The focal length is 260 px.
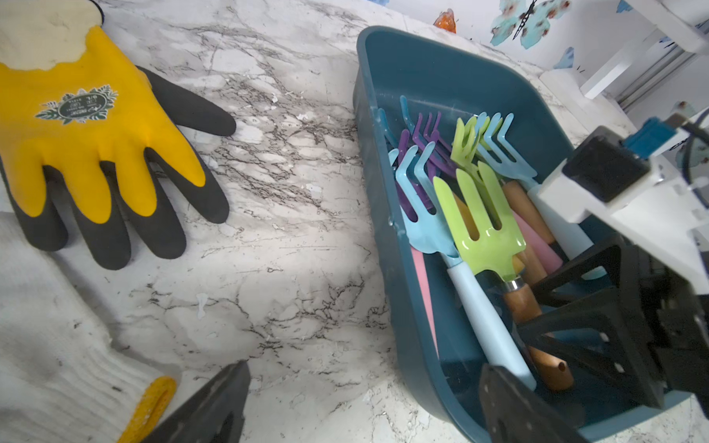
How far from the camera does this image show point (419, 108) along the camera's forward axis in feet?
1.13

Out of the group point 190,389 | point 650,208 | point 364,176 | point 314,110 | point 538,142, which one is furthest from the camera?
point 538,142

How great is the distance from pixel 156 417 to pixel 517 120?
1.456ft

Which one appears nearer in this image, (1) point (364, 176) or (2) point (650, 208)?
(2) point (650, 208)

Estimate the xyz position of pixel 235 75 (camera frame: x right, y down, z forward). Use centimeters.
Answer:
(-12.5, -14.4, 28.3)

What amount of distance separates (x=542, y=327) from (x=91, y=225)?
293 mm

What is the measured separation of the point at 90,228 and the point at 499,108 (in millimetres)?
433

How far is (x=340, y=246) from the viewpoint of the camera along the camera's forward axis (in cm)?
22.6

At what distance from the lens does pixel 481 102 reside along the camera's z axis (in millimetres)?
359

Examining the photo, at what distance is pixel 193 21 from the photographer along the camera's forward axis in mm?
301

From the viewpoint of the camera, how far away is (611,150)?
0.12 m

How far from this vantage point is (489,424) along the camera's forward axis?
8.3 cm

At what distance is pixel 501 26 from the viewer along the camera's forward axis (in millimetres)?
539

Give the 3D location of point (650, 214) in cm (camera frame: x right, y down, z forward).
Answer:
(15.0, -0.3, 12.8)

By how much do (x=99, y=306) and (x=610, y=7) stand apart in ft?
2.91

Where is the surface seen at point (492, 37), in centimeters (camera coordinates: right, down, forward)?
(29.5, -36.7, 55.4)

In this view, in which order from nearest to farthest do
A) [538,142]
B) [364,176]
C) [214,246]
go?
[214,246], [364,176], [538,142]

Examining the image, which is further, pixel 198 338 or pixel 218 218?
pixel 218 218

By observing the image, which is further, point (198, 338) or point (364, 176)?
point (364, 176)

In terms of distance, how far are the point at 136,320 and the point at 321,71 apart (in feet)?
0.98

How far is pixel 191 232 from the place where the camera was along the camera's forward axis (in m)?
0.20

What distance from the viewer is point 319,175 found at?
255 millimetres

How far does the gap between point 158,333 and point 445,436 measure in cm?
20.0
